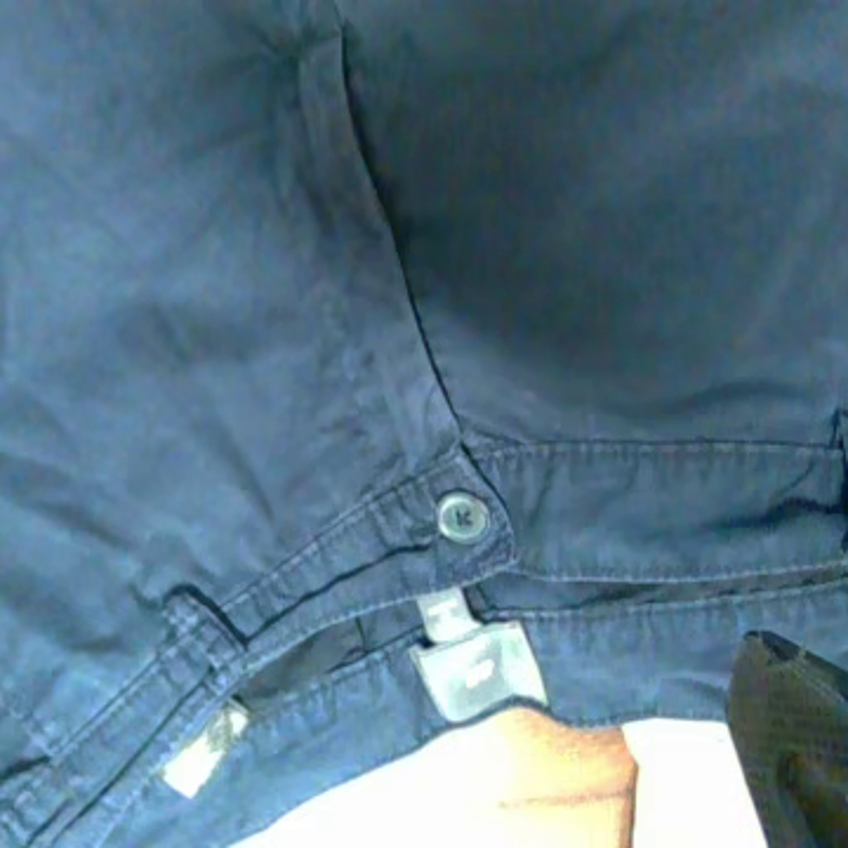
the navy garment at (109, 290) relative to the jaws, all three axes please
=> left 7.6 centimeters / up 0.8 centimeters / forward 16.6 centimeters
